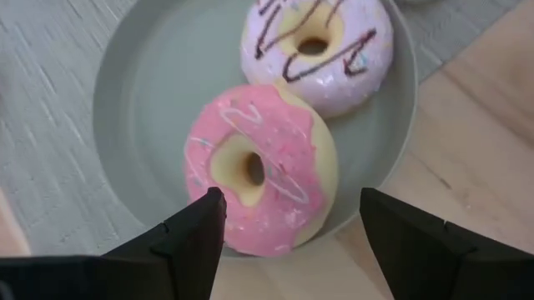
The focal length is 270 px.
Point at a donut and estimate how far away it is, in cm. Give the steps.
Position in the image: (259, 129)
Opposite edges: (211, 102), (314, 233)
Apparent size = sqrt((314 - 211)^2 + (233 - 102)^2) = 167 px
Physical size: about 8.0 cm
Depth = focal length * physical size / apparent size = 270 * 8.0 / 167 = 12.9 cm
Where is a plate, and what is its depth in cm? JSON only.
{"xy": [169, 67], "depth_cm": 18.9}
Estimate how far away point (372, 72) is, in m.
0.134
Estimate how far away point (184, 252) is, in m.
0.067
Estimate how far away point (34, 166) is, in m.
0.202
